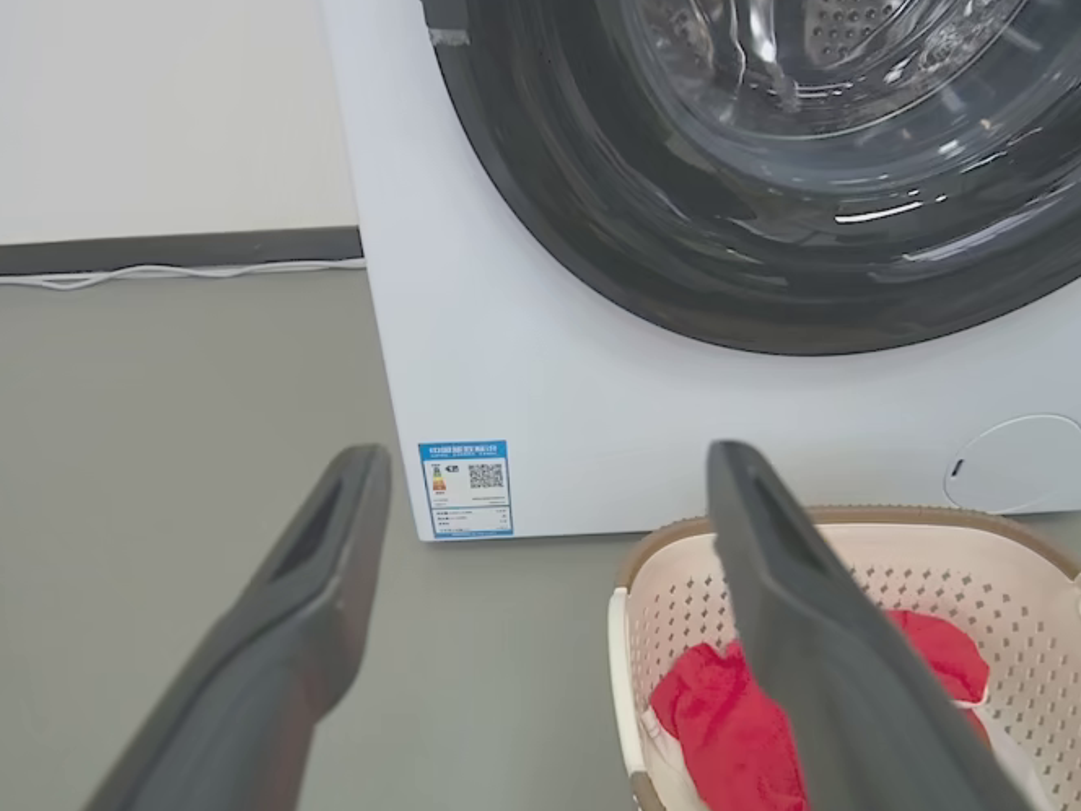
Q1. With respect to the washing machine @ (842,74), does the basket @ (958,565) appear down or up in the frame?
A1. Down

Q2. To end up at the washing machine @ (842,74), should the blue-bordered label be nudged left or right?
A2. Right

Q3. relative to the basket @ (958,565), is the blue-bordered label left or right in the picture?
A3. Left

Q4. The blue-bordered label wider than 20 centimetres?
A4. No

Q5. To get to the washing machine @ (842,74), does the blue-bordered label need to travel up or down in the frame?
A5. Up

